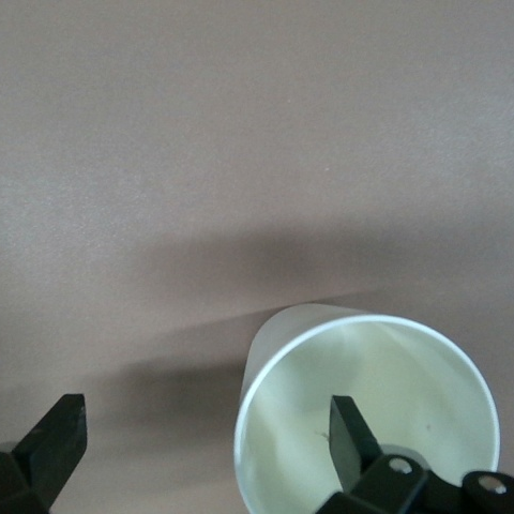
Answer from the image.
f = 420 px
> What is the Euclidean distance from the gripper fingertips to the cup near column 421, row 395?
0.086 m
